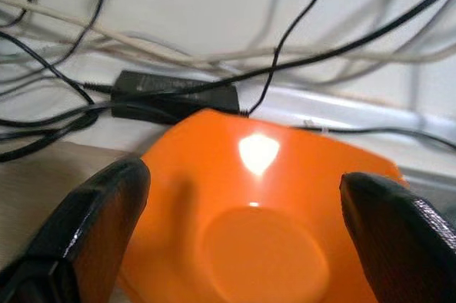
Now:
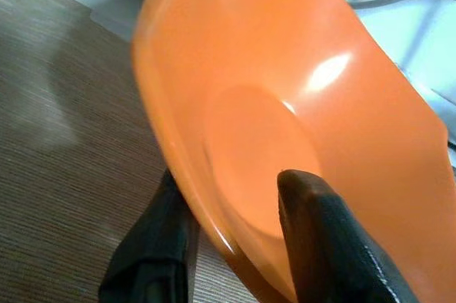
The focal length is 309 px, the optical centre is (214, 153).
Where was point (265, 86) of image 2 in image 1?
[276, 180]
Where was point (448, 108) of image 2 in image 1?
out of view
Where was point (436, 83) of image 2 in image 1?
[445, 115]
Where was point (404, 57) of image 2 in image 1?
[404, 103]
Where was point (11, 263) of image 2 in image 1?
out of view
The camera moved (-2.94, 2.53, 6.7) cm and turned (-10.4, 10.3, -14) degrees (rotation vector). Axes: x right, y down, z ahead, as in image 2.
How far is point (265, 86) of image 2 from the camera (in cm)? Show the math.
Same point in image 1: (276, 180)
Lens distortion: small
With the camera's turn undone = (276, 180) rotated by (10.4, -10.3, 14) degrees = (219, 131)
Disparity in x = 219 − 265 = -46 px
Pixels from centre = 219 − 214 = 5 px
Depth = (focal length × move right − pixels from centre × move ahead) ÷ disparity = (309 × (-2.94) − 5 × 6.7) ÷ (-46) = (-908.46 − 33.5) ÷ (-46) = -941.96 ÷ (-46) = 20.5 cm
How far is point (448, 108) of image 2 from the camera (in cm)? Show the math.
Same point in image 1: out of view, so can't triangulate
Estimated depth ≈ 37.7 cm
